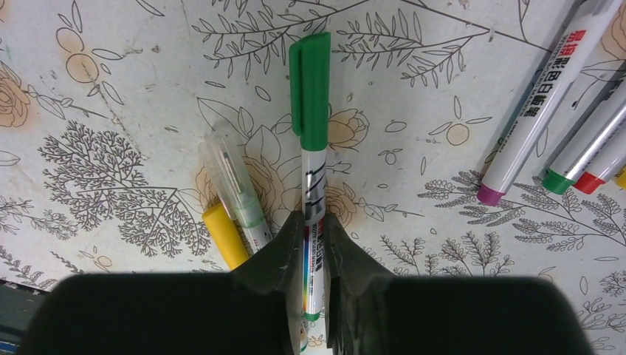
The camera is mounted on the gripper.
Q1. Determine the length of the green pen cap at (309,51). Report lengths in millimeters.
A1. ~41 mm

Q2. Width of the green pen cap at (309,51) please. Report lengths in millimeters.
A2. ~14 mm

Q3. Which one is more in the foreground, the yellow cap at (220,225) or the green pen cap at (309,51)?
A3. the green pen cap

